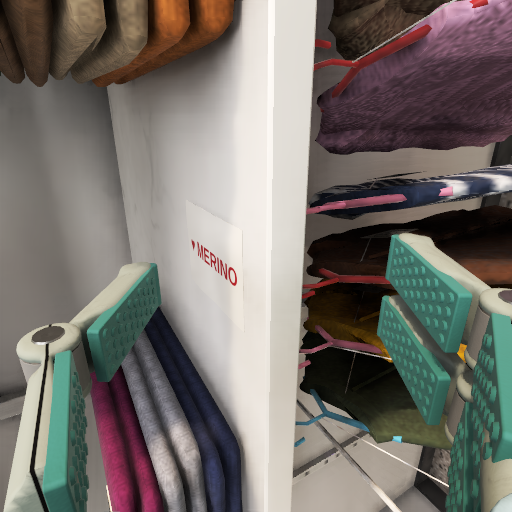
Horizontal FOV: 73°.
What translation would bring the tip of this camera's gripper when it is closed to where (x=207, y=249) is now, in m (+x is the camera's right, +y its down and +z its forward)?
(-0.031, -0.019, 0.052)

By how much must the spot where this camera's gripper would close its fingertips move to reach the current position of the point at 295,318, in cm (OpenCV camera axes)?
(1.2, 1.1, 1.8)

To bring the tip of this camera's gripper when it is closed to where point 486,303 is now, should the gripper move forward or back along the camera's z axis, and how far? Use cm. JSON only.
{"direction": "back", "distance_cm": 4.8}

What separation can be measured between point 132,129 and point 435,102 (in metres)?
0.263

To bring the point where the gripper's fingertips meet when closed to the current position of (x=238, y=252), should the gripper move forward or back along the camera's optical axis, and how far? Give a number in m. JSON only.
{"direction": "forward", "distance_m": 0.021}

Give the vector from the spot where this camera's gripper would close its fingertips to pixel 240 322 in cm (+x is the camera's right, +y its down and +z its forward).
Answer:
(-1.3, 1.6, 3.4)

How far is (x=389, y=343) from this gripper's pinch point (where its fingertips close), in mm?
48

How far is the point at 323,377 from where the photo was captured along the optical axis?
14.74 inches

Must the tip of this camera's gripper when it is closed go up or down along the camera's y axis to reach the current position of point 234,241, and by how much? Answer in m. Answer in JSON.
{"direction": "up", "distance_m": 0.022}

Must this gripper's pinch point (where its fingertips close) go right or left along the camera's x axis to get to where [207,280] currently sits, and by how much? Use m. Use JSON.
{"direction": "left", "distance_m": 0.032}

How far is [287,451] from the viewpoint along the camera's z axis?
176mm

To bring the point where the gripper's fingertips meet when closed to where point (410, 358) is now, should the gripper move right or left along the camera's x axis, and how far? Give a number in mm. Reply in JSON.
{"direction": "right", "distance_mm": 45}

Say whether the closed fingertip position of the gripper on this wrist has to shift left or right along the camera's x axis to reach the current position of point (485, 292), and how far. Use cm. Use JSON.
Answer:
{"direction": "right", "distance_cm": 5.1}

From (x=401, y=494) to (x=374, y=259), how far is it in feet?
4.022

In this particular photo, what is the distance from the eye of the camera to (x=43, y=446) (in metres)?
0.061

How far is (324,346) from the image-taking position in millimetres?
290

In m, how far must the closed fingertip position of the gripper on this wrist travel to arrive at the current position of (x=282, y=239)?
0.022

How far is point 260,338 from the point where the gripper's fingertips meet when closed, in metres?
0.028

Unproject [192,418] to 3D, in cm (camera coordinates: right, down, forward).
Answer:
(-3.8, 9.6, 20.5)

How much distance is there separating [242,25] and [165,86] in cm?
9.4
